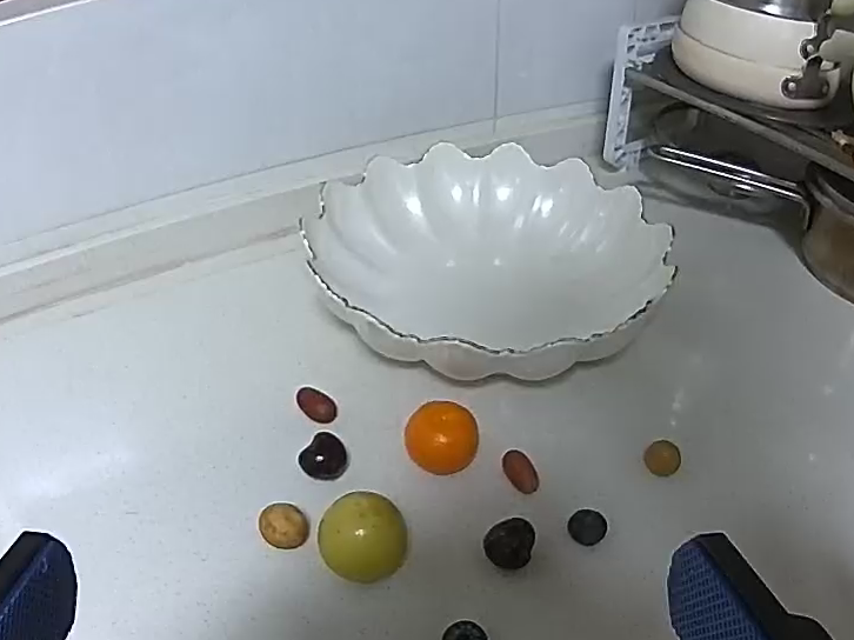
1. Which way in the image should the dark berry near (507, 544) be dragged so it ends up nearer the yellow-green round fruit near (364, 528), right or left?
A. left
B. right
A.
2. A horizontal scan of the image sees the yellow-green round fruit near (364, 528) before the dark berry. At which edge, right or left, does the scan finish?
A. right
B. left
A.
